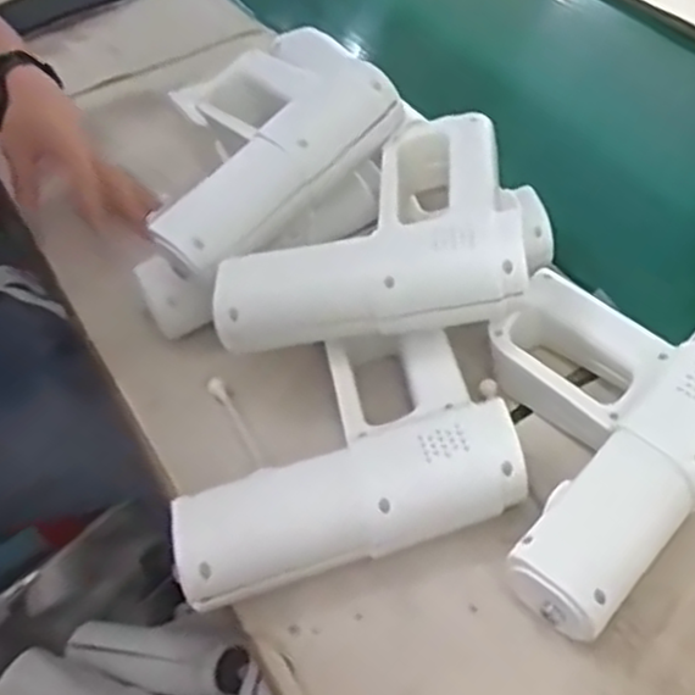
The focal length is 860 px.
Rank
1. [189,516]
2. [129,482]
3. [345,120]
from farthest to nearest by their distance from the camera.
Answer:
[129,482] > [345,120] > [189,516]

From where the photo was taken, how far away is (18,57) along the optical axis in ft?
2.85

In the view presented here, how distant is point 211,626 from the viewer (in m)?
1.08

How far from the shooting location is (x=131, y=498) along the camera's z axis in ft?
3.21

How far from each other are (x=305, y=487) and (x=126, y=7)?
851 millimetres

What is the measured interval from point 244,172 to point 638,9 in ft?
2.15

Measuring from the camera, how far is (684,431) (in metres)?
0.49

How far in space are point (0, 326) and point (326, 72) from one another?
458 mm

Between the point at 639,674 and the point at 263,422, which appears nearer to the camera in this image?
the point at 639,674

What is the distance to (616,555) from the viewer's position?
1.564 ft

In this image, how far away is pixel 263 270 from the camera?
1.941 feet

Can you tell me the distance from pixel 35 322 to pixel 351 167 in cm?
44.9

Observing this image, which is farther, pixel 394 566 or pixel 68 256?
pixel 68 256

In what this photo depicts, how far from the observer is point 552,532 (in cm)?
48.4

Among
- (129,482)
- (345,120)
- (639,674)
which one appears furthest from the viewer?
(129,482)

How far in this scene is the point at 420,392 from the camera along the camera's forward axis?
572mm

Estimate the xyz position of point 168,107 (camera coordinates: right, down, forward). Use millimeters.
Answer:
(-195, -265, 963)

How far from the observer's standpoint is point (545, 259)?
0.66m

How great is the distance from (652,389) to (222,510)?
0.898 ft

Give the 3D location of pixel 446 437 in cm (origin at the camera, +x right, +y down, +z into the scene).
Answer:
(6.1, 5.4, 52.1)

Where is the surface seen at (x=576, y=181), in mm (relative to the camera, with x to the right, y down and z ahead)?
(366, -267, 1326)

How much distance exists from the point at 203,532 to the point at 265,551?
38 millimetres
